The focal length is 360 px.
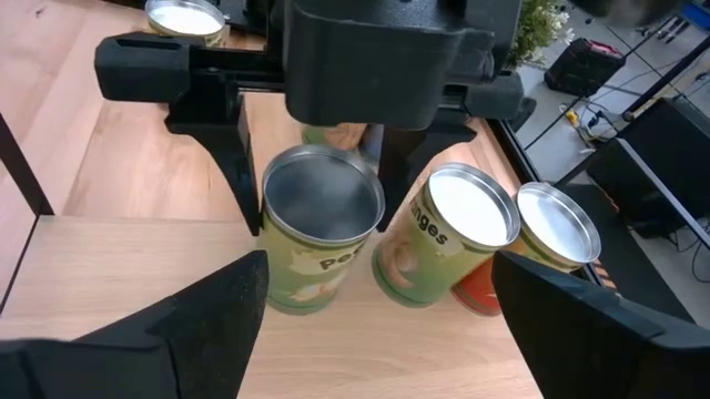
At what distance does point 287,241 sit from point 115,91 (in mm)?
99

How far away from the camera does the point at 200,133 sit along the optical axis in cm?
15.7

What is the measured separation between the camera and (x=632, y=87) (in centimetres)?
300.3

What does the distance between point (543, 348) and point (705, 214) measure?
7.778ft

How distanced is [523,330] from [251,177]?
14.2cm

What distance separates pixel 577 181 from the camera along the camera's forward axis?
2.088 meters

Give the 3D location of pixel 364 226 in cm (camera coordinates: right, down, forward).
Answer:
(0.7, 1.2, 19.5)

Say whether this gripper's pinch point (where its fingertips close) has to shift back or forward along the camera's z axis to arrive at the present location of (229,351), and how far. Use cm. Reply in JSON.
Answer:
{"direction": "back", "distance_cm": 3.0}

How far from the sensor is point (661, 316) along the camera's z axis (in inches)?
2.57

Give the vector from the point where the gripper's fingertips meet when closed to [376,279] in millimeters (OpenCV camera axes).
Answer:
(10, 43, 186)

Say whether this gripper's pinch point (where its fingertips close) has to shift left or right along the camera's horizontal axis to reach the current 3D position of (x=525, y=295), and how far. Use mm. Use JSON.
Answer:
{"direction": "right", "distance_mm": 33}

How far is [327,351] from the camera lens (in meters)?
0.248

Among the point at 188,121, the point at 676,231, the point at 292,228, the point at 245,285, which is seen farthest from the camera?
the point at 676,231

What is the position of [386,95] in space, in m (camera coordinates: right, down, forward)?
(0.011, -0.033, 0.109)

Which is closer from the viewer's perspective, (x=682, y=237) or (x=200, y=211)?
(x=200, y=211)

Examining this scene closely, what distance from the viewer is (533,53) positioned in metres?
0.449

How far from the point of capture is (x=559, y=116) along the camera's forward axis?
2.500m

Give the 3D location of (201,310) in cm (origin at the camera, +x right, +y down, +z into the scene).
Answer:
(-2.8, 2.0, 6.8)

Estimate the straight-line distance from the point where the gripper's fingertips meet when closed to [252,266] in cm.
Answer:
4.0

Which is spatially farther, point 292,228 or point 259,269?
point 292,228

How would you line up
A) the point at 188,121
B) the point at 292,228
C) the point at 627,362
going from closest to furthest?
the point at 627,362
the point at 188,121
the point at 292,228

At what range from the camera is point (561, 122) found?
2.504m

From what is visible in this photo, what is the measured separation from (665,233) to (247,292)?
8.624 feet

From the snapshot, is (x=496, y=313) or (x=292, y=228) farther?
(x=496, y=313)

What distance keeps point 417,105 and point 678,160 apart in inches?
92.34

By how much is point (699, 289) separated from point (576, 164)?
877mm

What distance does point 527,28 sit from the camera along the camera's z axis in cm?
42.5
